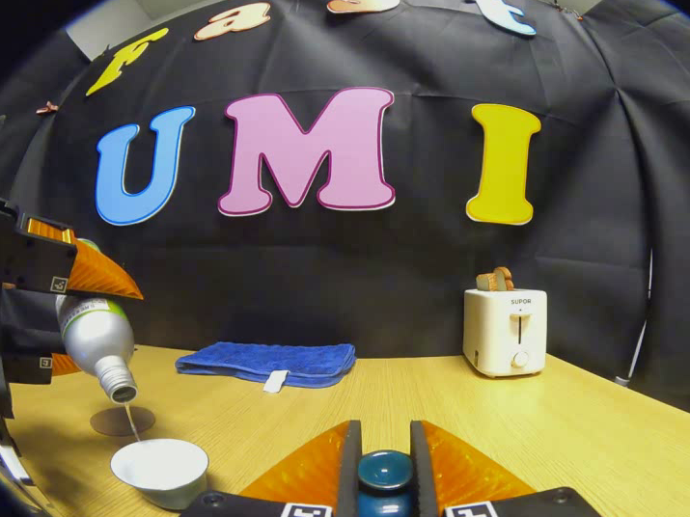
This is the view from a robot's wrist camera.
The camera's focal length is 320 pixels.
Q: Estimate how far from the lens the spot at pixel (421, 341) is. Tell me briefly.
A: Roughly 67.9 cm from the viewpoint.
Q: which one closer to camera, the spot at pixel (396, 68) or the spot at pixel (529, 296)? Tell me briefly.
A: Closer: the spot at pixel (529, 296)
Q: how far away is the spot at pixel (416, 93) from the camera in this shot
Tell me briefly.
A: About 60.0 cm.
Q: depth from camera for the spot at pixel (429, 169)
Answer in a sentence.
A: It's about 61.9 cm away.
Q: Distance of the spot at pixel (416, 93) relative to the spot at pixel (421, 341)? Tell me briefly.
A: Best guess: 65.8 cm.
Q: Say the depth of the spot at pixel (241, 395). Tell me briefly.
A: Approximately 44.8 cm.
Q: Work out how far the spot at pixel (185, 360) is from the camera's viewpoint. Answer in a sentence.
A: The depth is 57.7 cm.
